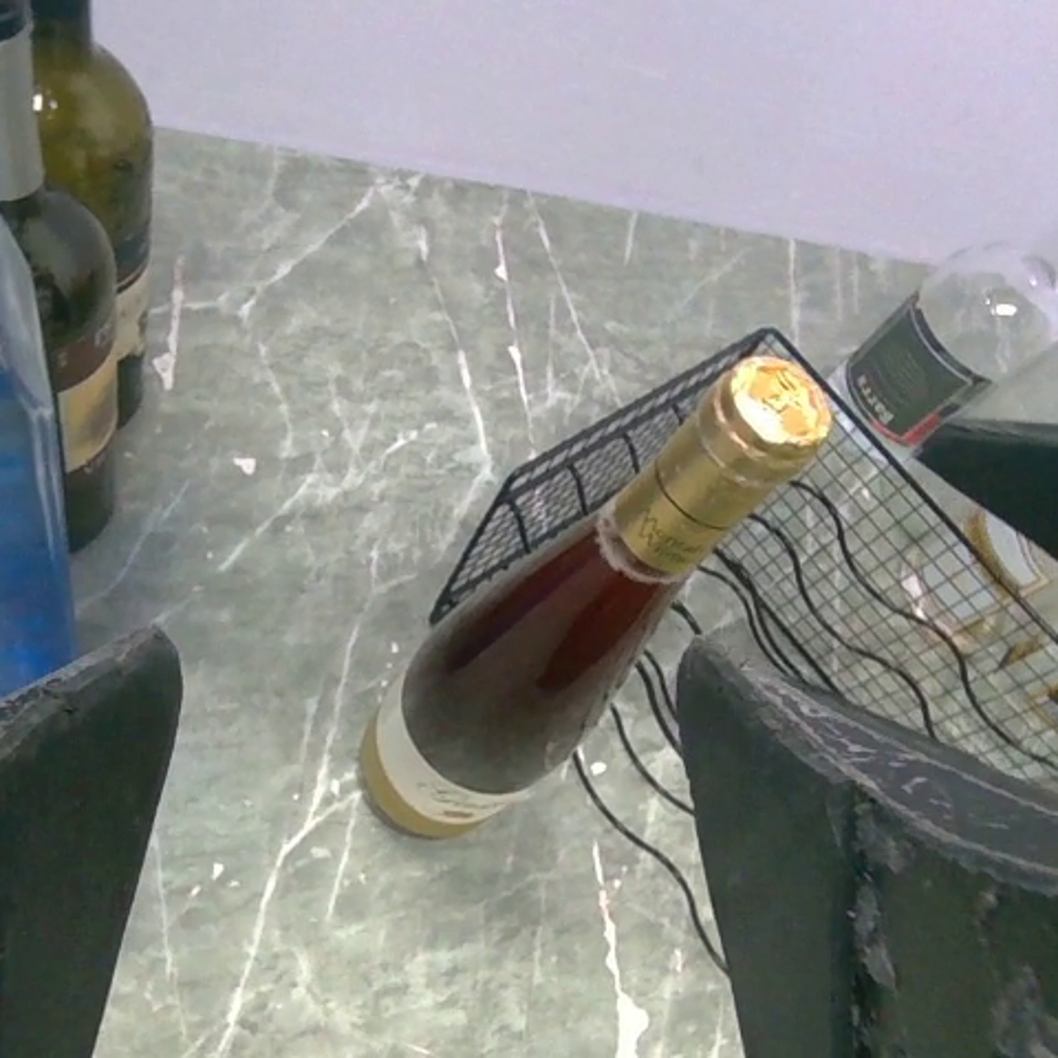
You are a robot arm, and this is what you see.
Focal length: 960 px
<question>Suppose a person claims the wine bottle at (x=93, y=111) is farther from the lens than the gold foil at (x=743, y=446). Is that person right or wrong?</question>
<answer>right</answer>
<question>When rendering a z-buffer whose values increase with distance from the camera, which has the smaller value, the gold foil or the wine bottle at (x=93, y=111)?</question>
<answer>the gold foil</answer>
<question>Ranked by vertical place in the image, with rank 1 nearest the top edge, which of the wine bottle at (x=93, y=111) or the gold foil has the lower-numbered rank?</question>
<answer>the wine bottle</answer>
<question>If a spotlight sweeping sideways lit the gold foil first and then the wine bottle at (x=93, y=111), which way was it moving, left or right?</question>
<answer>left</answer>
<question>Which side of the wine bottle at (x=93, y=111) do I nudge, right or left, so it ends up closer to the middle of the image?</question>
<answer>left</answer>
